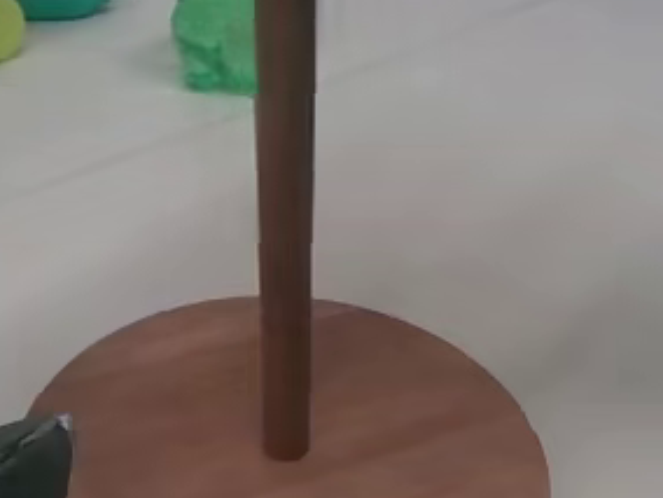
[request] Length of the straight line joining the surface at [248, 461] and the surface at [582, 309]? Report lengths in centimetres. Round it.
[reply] 14 centimetres.
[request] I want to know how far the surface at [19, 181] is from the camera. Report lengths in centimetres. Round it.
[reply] 37 centimetres.
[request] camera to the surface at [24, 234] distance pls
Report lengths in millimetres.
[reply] 335 millimetres.
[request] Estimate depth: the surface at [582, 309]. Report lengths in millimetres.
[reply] 318 millimetres.
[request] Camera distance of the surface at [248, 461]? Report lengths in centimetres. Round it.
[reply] 23 centimetres.
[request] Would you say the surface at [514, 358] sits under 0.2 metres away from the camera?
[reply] No.
